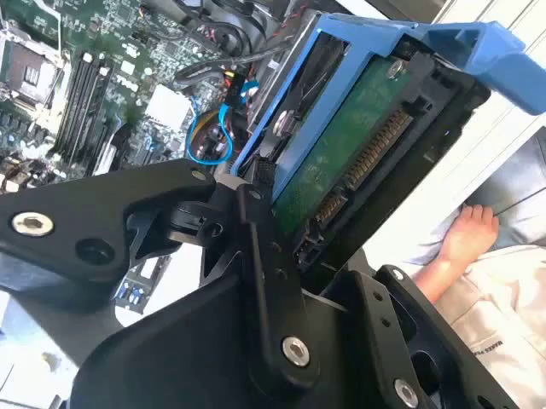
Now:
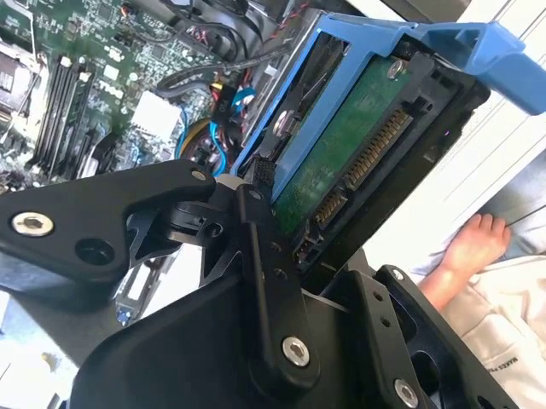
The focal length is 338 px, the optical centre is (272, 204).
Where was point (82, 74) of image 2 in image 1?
[102, 69]
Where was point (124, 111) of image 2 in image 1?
[138, 103]
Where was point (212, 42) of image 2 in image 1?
[219, 39]
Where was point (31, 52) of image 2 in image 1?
[57, 49]
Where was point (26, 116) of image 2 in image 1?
[49, 107]
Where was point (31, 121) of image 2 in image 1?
[53, 112]
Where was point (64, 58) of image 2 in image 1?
[86, 54]
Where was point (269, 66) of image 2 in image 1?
[272, 61]
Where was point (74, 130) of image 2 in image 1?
[92, 121]
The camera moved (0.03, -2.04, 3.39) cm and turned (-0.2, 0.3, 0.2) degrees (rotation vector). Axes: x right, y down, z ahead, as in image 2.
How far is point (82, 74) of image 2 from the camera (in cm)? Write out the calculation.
Same point in image 1: (102, 69)
Lens distortion: small
Without the rotation = (102, 69) rotated by (0.2, -0.3, -0.2) degrees = (99, 68)
Parallax in x = 99 − 82 = 17 px
Pixels from centre = 99 − 272 = -173 px
Depth = (focal length × move right − pixels from centre × move ahead) ÷ parallax = (338 × 0.03 − (-173) × 3.39) ÷ 17 = (10.14 − (-586.47)) ÷ 17 = 596.61 ÷ 17 = 35.1 cm
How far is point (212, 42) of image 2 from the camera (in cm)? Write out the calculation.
Same point in image 1: (219, 39)
Lens distortion: small
Without the rotation = (219, 39) rotated by (0.2, -0.3, -0.2) degrees = (217, 38)
Parallax in x = 217 − 212 = 5 px, too small to triangulate
Estimated depth ≈ 34.9 cm
